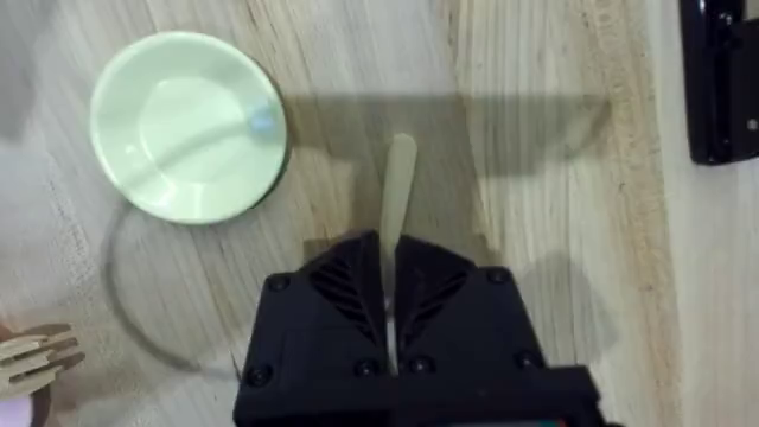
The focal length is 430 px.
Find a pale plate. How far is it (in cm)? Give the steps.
Position in the image: (187, 126)
Opposite edges: (90, 128), (286, 128)
Size in the image = 286 - 90 = 196 px
Actual size: about 8.0 cm
Distance from the camera = focal length * actual size / size in the image = 430 * 8.0 / 196 = 17.6 cm
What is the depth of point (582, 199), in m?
0.212
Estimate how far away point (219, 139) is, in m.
0.189
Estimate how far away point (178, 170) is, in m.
0.190
